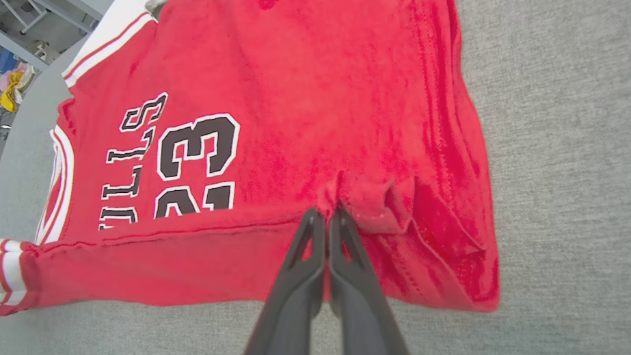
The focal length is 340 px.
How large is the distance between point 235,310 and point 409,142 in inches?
5.46

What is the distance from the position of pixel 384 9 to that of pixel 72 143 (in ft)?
1.109

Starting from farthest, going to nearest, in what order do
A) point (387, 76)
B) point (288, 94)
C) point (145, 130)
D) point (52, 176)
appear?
point (52, 176) > point (145, 130) > point (288, 94) > point (387, 76)

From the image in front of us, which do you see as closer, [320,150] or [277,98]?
[320,150]

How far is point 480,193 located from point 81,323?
326 millimetres

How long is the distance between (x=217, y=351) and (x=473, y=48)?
221mm

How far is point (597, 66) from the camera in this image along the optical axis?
0.453 ft

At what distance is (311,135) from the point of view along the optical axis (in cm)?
19.1

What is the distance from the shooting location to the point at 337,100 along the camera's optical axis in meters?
0.192

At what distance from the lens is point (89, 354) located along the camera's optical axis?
0.266 m

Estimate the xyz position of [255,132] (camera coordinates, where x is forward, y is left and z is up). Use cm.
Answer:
(21.3, 3.8, 2.9)

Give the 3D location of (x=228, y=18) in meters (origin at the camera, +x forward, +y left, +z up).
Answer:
(0.259, 0.067, 0.122)

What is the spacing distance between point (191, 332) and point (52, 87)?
45.4 centimetres

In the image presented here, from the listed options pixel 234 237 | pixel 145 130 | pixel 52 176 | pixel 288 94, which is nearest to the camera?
pixel 234 237

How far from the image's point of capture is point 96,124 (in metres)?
0.330

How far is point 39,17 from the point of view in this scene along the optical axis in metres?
1.900

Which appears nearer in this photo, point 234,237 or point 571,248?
point 571,248

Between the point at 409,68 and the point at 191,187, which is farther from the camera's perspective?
the point at 191,187

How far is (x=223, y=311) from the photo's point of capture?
7.93 inches

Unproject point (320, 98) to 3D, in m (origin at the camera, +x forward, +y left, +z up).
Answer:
(0.197, -0.003, 0.046)

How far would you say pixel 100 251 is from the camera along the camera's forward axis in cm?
20.0

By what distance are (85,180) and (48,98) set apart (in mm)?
244

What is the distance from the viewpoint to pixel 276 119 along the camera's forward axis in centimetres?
20.5
